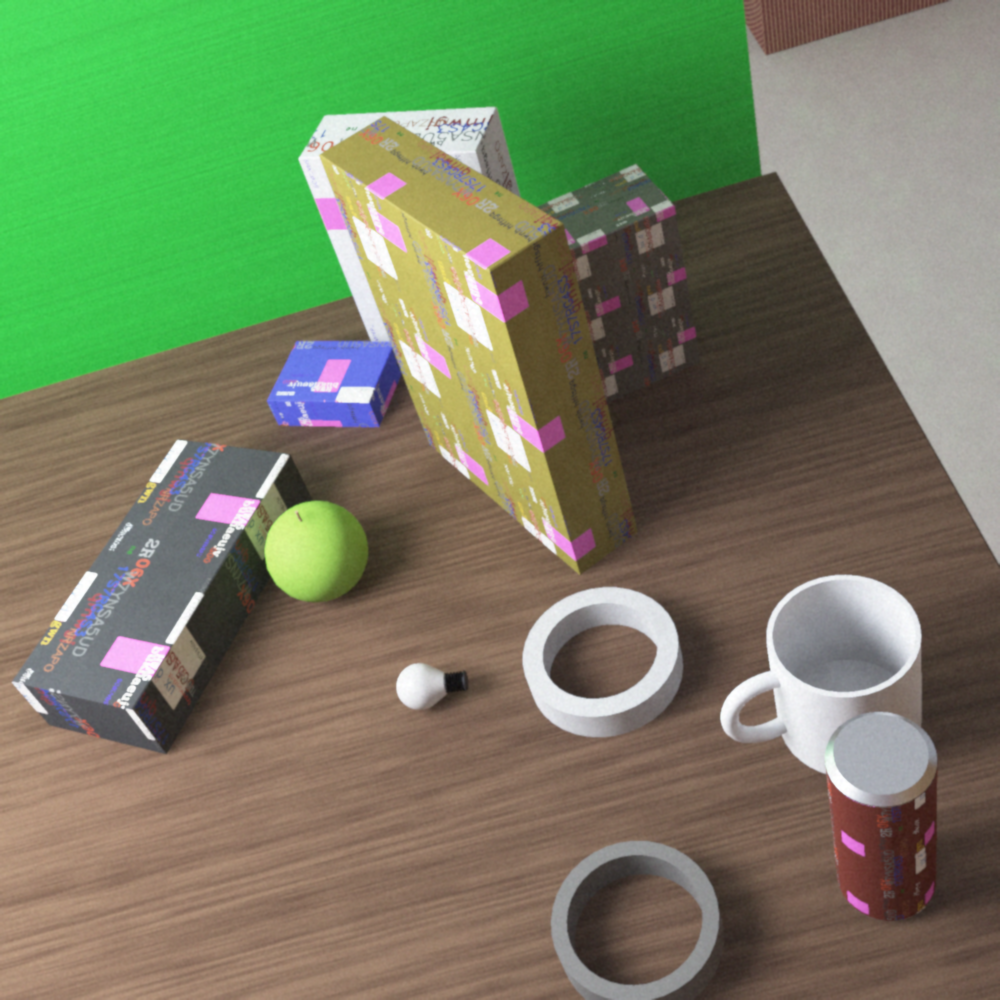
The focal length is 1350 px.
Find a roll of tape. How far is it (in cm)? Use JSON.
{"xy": [619, 867], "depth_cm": 78.2}
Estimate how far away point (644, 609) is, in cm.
88.8
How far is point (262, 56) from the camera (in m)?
1.164
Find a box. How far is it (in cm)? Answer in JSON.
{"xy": [487, 335], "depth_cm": 81.8}
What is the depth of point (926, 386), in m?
2.122
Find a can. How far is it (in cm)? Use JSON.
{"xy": [883, 814], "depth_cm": 64.9}
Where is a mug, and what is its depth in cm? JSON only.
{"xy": [833, 656], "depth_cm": 84.8}
